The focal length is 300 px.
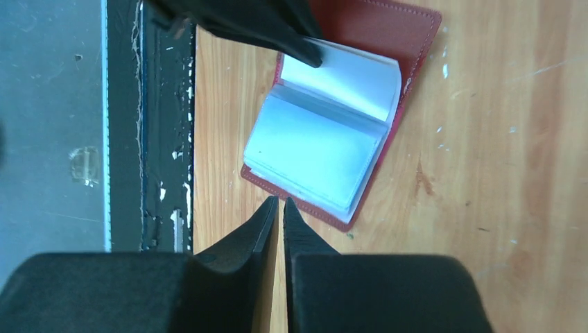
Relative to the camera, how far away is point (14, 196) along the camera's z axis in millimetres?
427

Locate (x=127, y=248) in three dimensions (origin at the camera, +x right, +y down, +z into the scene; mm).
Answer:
(-182, 92, 329)

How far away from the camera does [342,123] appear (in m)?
0.208

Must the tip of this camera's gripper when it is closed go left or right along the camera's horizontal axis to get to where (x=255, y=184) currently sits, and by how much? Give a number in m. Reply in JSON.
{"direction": "left", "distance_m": 0.025}

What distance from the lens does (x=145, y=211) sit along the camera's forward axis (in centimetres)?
31.5

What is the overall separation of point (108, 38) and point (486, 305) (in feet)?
1.292

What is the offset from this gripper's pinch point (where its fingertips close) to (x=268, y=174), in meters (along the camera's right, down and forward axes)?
(-0.012, -0.012, 0.086)

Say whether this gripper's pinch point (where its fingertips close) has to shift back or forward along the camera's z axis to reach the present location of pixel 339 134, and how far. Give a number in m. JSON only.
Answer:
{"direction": "forward", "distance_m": 0.060}

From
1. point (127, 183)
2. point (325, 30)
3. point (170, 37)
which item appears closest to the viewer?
point (325, 30)

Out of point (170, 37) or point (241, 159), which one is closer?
point (241, 159)

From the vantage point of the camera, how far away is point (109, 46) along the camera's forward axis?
32.1cm

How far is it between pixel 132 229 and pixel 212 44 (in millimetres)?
214

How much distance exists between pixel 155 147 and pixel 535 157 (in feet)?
1.028

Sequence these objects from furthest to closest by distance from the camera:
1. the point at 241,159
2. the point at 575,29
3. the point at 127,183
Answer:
1. the point at 127,183
2. the point at 241,159
3. the point at 575,29

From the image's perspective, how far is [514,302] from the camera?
0.603ft

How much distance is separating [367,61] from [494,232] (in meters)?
0.136

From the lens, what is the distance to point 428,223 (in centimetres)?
20.3

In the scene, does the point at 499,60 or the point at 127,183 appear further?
the point at 127,183

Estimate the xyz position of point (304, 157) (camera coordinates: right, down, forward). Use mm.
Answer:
(10, -5, 219)

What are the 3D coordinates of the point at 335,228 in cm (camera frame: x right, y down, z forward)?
(3.4, 4.9, 23.0)

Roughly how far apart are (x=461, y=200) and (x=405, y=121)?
0.207 feet

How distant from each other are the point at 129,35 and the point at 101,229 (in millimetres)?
222

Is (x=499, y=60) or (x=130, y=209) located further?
(x=130, y=209)

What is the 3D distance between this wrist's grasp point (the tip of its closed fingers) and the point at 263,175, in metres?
0.090

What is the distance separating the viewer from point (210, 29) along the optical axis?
0.185 meters

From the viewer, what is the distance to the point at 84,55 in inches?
13.40

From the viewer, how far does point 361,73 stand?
0.650ft
